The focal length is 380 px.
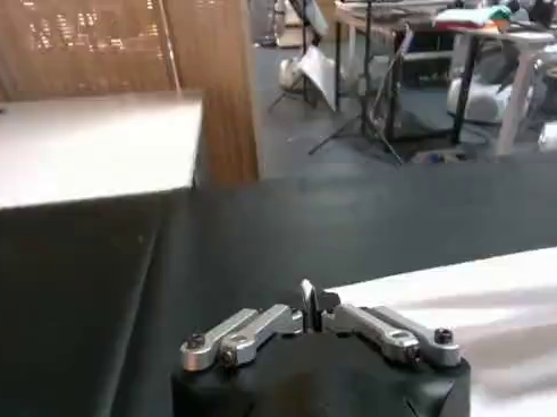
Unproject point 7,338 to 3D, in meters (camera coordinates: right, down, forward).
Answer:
(-0.244, 0.117, 0.343)

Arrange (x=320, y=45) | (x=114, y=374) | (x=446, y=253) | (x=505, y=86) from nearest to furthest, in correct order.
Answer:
(x=114, y=374)
(x=446, y=253)
(x=505, y=86)
(x=320, y=45)

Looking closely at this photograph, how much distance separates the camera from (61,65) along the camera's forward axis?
1071 millimetres

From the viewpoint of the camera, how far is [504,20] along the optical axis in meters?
1.647

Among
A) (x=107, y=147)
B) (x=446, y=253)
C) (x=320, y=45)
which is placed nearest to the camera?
(x=446, y=253)

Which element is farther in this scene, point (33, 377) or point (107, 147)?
point (107, 147)

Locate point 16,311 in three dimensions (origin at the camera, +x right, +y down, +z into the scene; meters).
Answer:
(-0.255, 0.100, 0.370)

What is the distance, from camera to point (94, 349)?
325 millimetres

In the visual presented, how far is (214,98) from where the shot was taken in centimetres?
100.9

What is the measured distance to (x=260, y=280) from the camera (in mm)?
383

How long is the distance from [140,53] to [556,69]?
3.286 meters

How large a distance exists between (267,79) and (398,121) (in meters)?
1.890

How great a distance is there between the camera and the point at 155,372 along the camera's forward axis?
0.993ft

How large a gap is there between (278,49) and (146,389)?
615.9cm

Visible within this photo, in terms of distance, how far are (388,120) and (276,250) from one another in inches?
84.26

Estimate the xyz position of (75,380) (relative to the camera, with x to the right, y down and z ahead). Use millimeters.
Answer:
(-161, 137, 301)

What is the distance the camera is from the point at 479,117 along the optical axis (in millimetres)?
2787

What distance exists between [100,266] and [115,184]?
0.212 metres

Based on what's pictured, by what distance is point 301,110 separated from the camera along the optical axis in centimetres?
333.4

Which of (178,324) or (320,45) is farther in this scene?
(320,45)

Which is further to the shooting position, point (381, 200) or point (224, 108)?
point (224, 108)

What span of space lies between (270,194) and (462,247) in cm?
25.1

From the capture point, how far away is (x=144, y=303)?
1.203 ft
